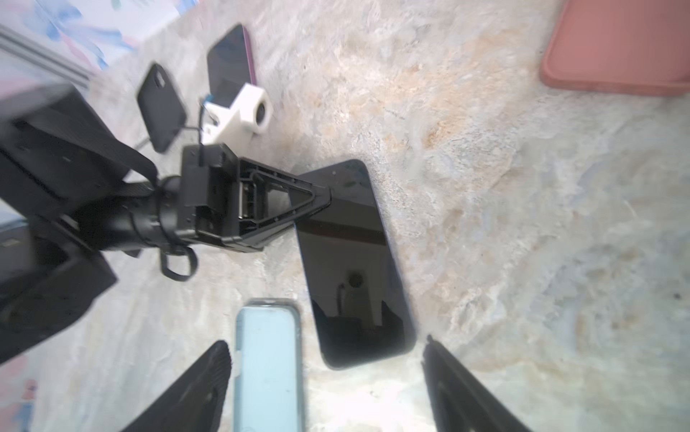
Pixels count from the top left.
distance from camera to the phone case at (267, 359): 23.5 centimetres
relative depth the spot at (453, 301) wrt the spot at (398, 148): -3.4 centimetres
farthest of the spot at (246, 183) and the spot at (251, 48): the spot at (251, 48)
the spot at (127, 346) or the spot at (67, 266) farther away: the spot at (127, 346)
